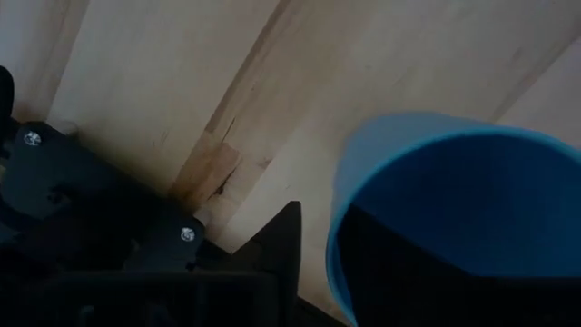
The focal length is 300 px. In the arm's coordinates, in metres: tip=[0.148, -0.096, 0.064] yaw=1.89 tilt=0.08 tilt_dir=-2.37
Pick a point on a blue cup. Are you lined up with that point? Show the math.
Blue cup: pixel (467, 183)
Spot straight below the gripper: (313, 163)
Gap right in the image ≈ 0.072 m
Gap up in the image ≈ 0.001 m
Image right, in the arm's axes = (cos(yaw), sin(yaw)) = (cos(1.89), sin(1.89)) = (-0.314, 0.949)
Image up, in the arm's axes = (-sin(yaw), cos(yaw)) = (-0.949, -0.314)
Move = gap right × image right + gap up × image up = 0.072 × (-0.314, 0.949) + 0.001 × (-0.949, -0.314) = (-0.024, 0.068) m
Target = tip + move = (0.148, -0.096) + (-0.024, 0.068) = (0.124, -0.028) m
Distance to move = √((-0.024)² + 0.068²) = 0.072 m
Lined up (within 0.02 m)? 0.072 ≥ 0.02, so no
